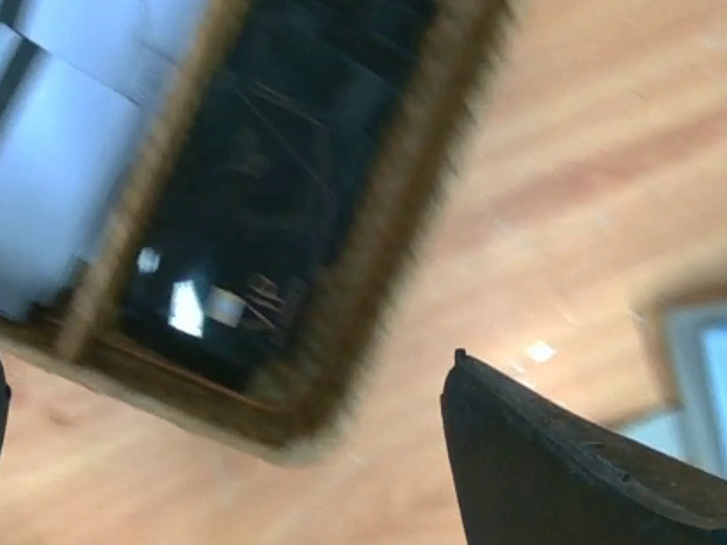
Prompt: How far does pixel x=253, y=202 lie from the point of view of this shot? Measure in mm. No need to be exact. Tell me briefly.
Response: Maybe 267 mm.

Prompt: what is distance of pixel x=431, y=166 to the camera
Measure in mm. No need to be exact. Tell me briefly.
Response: 250 mm.

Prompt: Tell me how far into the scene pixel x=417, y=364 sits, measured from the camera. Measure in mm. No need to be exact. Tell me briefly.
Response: 295 mm or so.

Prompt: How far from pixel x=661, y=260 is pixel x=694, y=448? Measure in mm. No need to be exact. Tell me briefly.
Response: About 73 mm apart.

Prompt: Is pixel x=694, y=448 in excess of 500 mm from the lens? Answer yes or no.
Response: No

